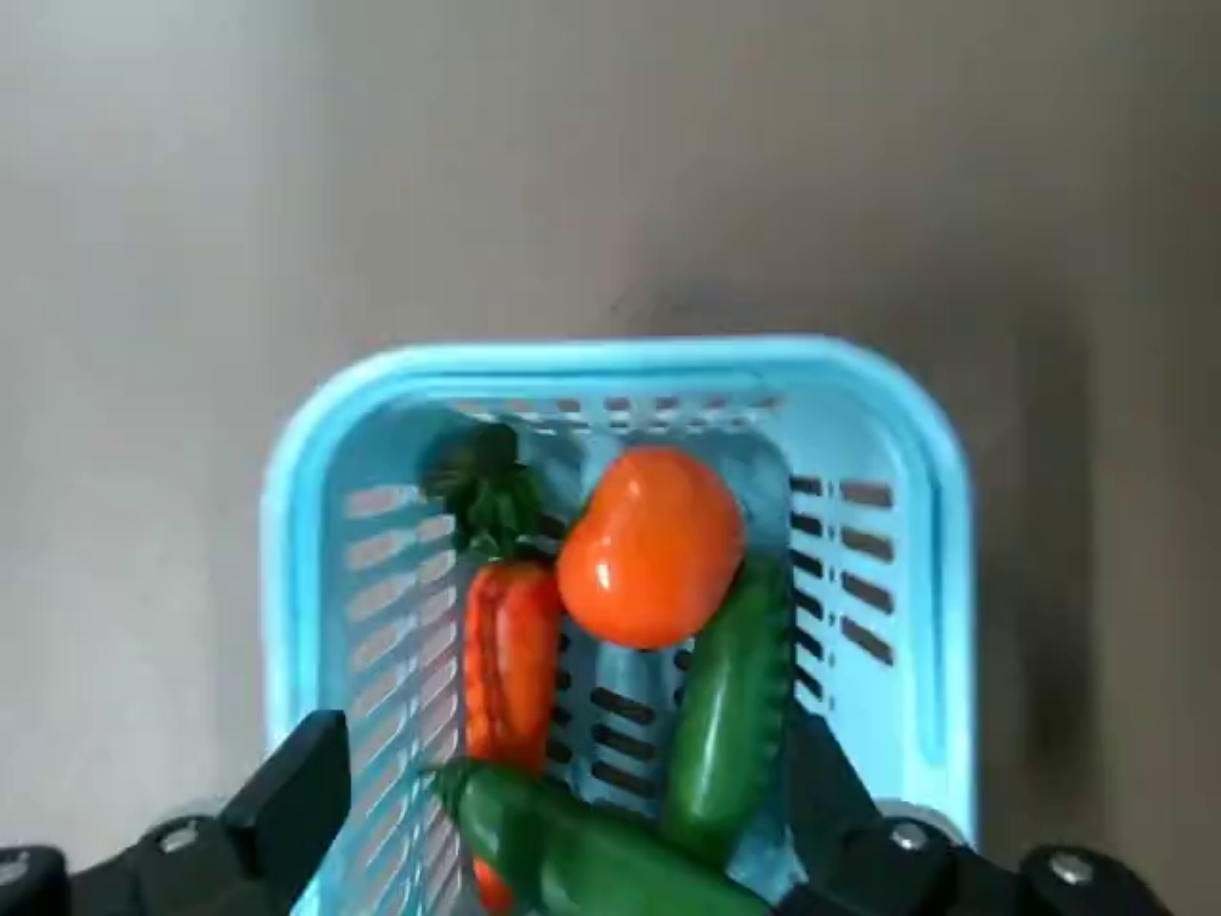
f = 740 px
Check whether the tomato at 651,548 measures more than 20 cm from side to side.
Answer: no
The tomato at 651,548 is how far from the camera?
Answer: 27.9 cm
